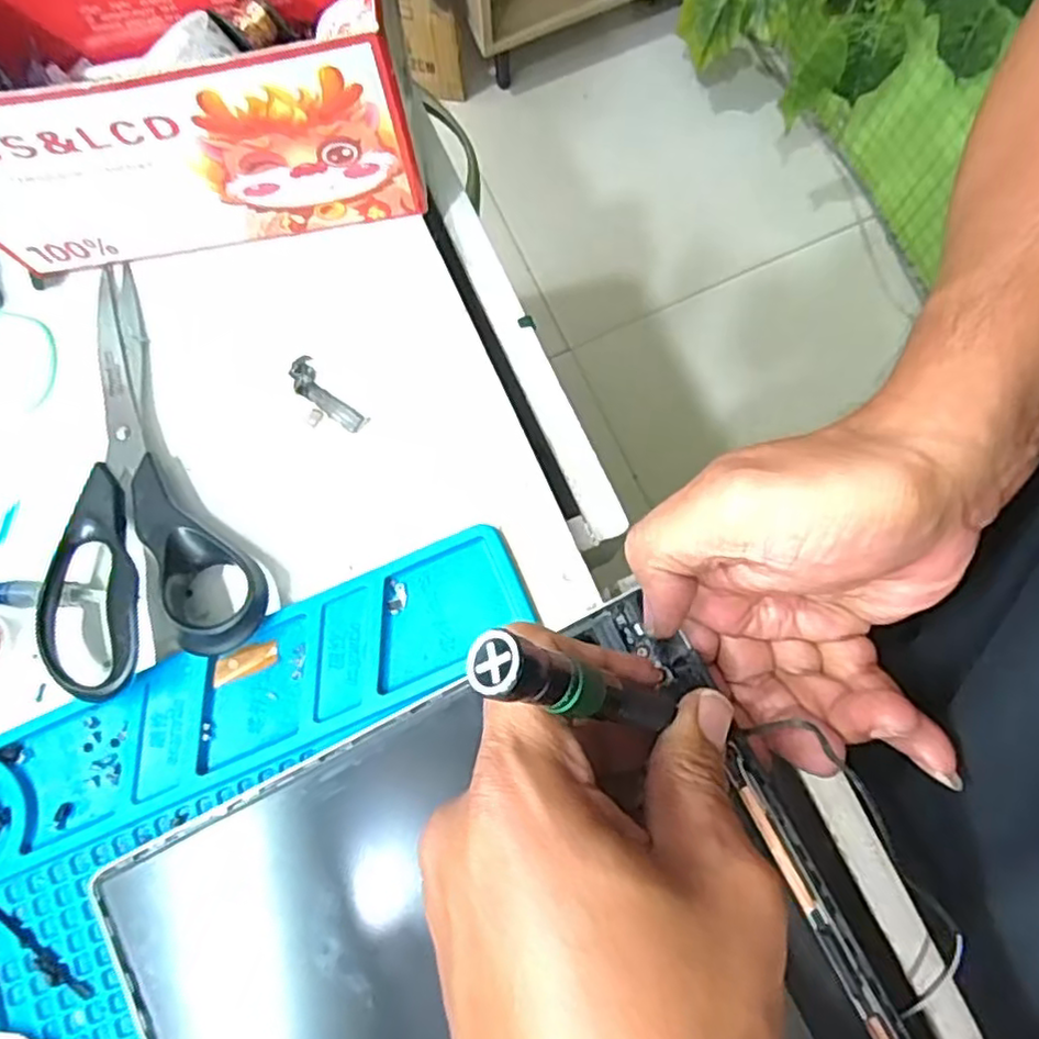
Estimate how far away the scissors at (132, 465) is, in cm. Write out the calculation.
Edges: (102, 273), (258, 625)
True span parallel to the image plane ~ 15.2 cm
Span in the image = sqrt((258 - 102)**2 + (625 - 273)**2) = 385 px
Focal length ~ 720 px
Depth = focal length * true span / span in the image = 720 * 15.2 / 385 = 28.4 cm
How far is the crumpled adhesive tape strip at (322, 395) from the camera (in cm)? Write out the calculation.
Edges: (293, 362), (357, 432)
True span parallel to the image plane ~ 3.9 cm
Span in the image = sqrt((357 - 293)**2 + (432 - 362)**2) = 95 px
Depth = focal length * true span / span in the image = 720 * 3.9 / 95 = 29.6 cm
